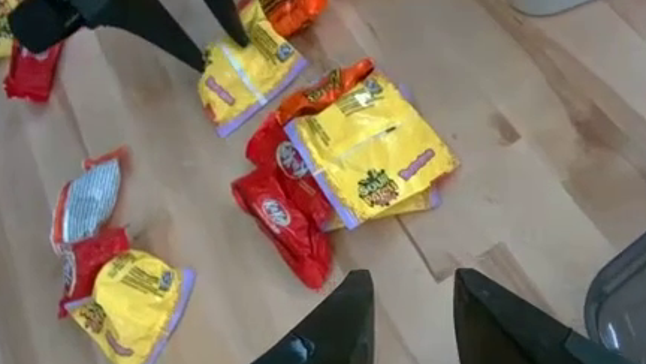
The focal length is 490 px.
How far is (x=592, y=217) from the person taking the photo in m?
0.245

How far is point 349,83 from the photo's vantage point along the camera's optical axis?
309mm

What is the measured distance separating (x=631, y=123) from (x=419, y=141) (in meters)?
0.117

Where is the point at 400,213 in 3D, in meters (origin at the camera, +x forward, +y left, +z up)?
(0.285, -0.046, -0.019)

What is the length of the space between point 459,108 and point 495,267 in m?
0.099

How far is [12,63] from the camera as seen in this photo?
16.69 inches

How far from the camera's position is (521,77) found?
285 millimetres

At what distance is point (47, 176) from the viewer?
1.350ft

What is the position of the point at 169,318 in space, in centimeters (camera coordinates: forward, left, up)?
(32.1, 9.8, -8.8)

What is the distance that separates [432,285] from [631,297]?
10.2cm

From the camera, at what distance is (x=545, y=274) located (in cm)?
24.6

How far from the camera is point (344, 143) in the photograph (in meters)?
0.287

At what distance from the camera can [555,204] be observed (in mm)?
255

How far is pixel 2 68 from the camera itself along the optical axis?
1.565ft

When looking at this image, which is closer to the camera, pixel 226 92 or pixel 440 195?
pixel 440 195

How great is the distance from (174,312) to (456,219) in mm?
189

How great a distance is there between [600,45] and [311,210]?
194 mm

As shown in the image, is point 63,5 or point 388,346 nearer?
point 388,346

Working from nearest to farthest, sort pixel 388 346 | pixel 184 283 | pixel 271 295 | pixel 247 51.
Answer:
pixel 388 346, pixel 271 295, pixel 184 283, pixel 247 51

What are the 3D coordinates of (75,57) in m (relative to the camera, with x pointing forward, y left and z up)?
(0.444, 0.207, 0.104)

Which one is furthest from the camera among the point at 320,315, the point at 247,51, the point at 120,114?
the point at 120,114

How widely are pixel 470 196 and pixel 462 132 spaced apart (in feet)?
0.133

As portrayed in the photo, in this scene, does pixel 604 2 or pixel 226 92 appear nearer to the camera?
pixel 604 2
